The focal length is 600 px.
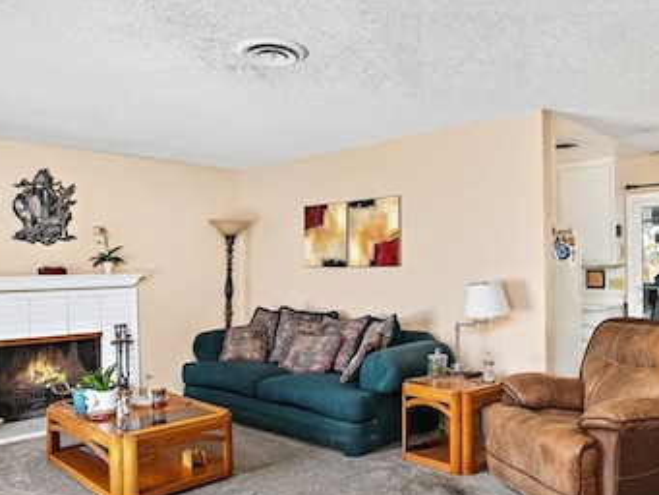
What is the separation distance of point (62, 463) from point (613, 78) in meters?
3.98

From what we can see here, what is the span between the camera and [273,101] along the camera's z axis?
387 centimetres

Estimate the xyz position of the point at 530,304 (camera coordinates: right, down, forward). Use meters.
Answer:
(1.39, 0.39, 4.05)

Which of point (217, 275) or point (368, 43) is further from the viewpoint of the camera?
point (217, 275)

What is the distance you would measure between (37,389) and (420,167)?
3751 mm

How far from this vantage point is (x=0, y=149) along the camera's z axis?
511 cm

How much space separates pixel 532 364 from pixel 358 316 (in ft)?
5.57

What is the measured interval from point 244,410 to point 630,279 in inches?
151

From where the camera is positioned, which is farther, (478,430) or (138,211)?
(138,211)

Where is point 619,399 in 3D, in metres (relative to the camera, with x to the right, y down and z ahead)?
(1.49, 0.78, 2.97)

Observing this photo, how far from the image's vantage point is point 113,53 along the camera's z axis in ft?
9.96

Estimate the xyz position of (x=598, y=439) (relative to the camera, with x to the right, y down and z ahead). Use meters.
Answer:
(1.27, 0.91, 2.73)

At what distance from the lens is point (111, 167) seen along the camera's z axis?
5.70 metres

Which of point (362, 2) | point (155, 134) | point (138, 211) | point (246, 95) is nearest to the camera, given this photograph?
point (362, 2)

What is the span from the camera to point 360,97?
12.3 ft

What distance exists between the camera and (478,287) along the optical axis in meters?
3.99

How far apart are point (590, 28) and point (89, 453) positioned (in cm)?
383

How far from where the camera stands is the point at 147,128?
15.3ft

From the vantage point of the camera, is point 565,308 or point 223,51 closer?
point 223,51

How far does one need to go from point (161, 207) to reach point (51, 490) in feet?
10.1

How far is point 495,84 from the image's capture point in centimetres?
345

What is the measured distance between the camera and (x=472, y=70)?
3.22 metres

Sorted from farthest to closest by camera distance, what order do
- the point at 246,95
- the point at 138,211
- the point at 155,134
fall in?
the point at 138,211, the point at 155,134, the point at 246,95
